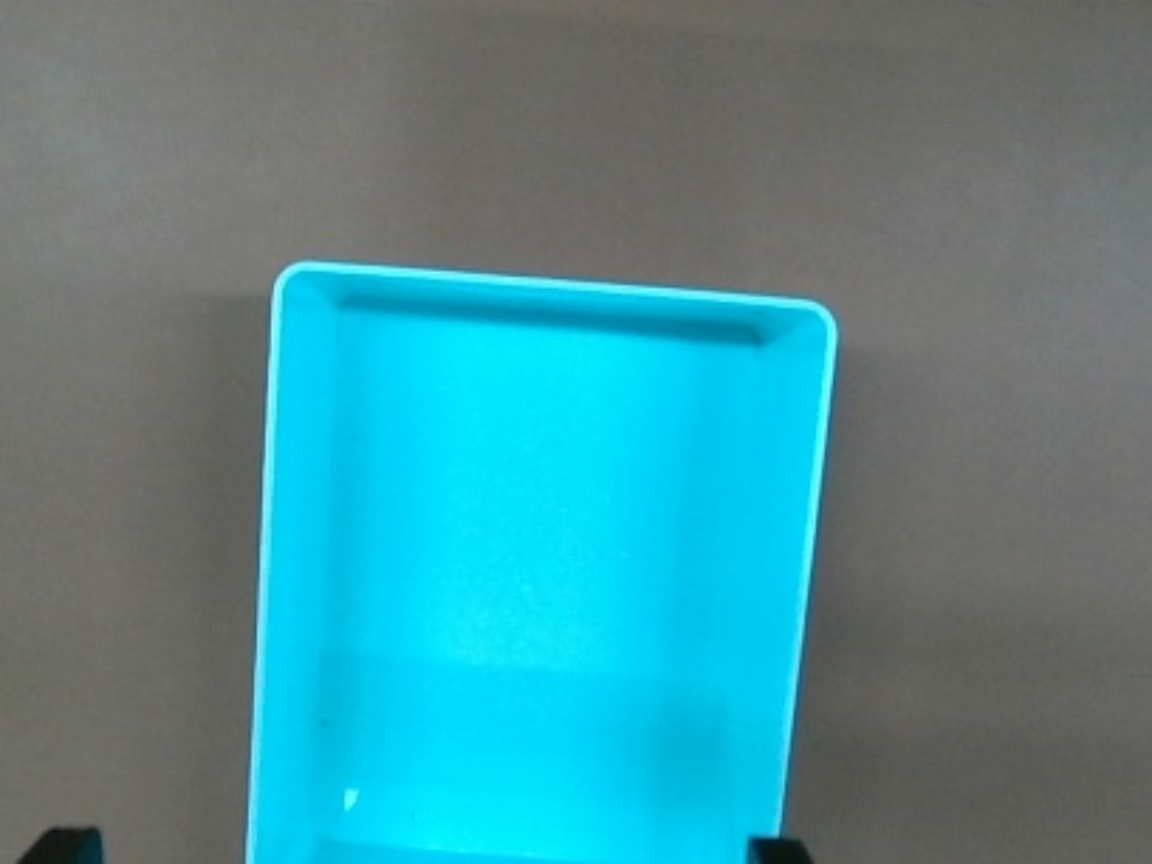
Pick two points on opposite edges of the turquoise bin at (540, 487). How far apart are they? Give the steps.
Physical span ≈ 24.5 cm
Edge pixels: (262, 608), (799, 650)
Apparent span = sqrt((799 - 262)^2 + (650 - 608)^2) = 539 px
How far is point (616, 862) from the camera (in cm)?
60.1
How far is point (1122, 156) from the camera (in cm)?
55.2
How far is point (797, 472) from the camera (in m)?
0.493
